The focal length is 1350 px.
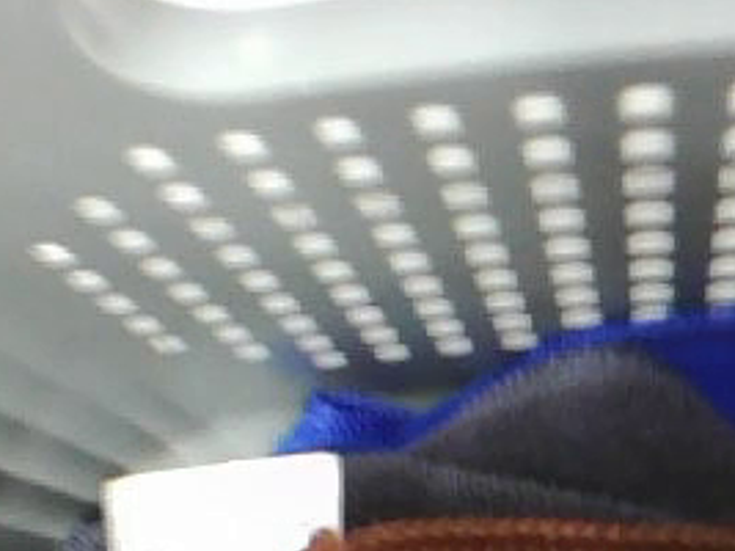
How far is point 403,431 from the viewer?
0.22 meters

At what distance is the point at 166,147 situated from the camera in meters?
0.14

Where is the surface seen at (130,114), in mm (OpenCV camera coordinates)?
(-23, -16, 133)

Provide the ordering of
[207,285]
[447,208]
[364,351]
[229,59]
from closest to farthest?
[229,59] → [447,208] → [207,285] → [364,351]

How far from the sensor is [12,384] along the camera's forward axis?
0.20m

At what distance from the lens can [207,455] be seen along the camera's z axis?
255 mm

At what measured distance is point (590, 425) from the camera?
0.19 m

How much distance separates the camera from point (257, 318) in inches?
7.67

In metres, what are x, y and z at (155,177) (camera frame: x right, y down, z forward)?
(-0.023, -0.011, 0.147)

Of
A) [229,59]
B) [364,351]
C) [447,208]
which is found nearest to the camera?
[229,59]

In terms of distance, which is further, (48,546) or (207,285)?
(48,546)

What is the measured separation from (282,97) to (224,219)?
0.099 ft

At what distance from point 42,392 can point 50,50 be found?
0.313ft

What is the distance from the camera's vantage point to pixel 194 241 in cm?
16.6

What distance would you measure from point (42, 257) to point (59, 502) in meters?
0.08

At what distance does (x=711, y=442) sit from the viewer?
0.612 feet

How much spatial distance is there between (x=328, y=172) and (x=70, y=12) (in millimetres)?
40

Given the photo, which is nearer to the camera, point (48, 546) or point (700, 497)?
point (700, 497)

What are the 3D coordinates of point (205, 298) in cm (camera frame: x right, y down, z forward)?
(-2.2, 0.3, 18.6)

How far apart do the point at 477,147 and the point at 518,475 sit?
6.1 cm

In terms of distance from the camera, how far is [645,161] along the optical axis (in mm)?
145

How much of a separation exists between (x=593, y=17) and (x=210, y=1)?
35 millimetres
